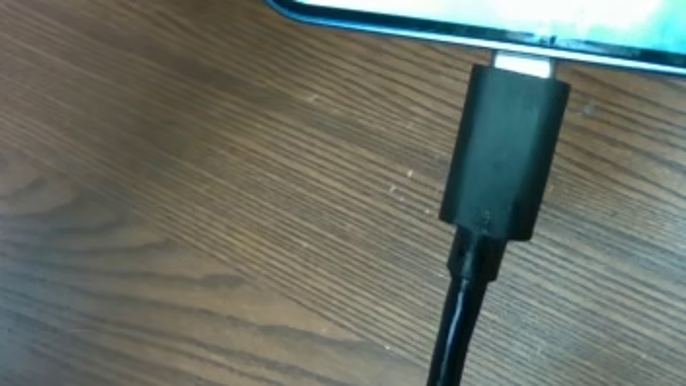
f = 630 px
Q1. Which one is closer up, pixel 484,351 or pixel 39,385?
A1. Pixel 484,351 is closest.

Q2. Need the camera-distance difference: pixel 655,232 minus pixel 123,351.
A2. -0.101 metres, approximately.

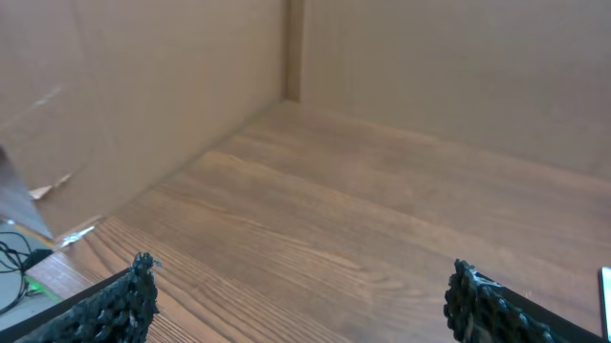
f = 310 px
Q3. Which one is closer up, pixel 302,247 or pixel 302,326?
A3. Pixel 302,326 is closest.

